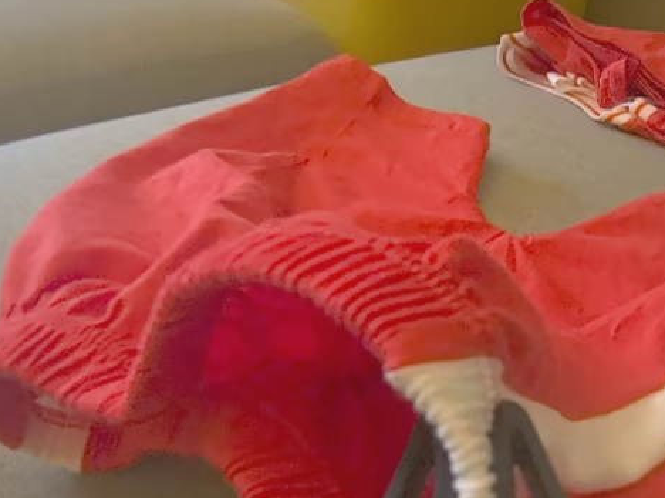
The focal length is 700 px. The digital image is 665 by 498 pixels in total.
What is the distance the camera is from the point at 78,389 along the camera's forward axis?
16.4 centimetres

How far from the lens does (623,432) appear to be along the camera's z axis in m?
0.154

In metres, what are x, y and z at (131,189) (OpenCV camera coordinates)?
(-0.071, -0.021, 0.270)

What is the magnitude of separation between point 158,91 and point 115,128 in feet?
0.947

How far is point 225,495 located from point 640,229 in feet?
0.700

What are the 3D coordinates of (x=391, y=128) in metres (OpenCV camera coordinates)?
(0.033, -0.066, 0.390)

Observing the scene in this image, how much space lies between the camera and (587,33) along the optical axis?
489mm

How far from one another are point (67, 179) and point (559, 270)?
0.777 feet

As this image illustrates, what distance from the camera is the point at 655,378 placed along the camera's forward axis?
0.574ft

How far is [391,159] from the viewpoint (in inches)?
14.42

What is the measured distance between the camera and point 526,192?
0.361m

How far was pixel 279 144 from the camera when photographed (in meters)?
0.371

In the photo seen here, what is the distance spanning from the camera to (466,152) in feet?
1.185

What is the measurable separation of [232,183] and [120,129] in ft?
0.586

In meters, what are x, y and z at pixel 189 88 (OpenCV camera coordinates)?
(-0.132, -0.152, 0.718)

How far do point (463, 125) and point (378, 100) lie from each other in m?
0.058

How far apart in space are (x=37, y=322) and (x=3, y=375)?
15 millimetres

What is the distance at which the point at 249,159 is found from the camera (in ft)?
1.059
